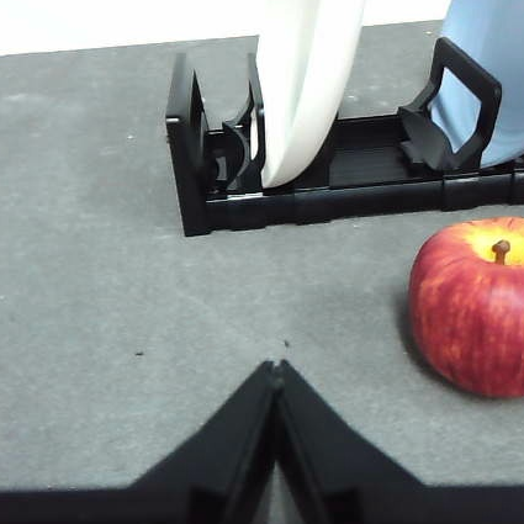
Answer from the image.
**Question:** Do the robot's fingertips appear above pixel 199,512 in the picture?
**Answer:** yes

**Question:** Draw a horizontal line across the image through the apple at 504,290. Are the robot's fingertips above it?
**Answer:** no

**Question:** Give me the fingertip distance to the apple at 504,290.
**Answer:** 124 mm

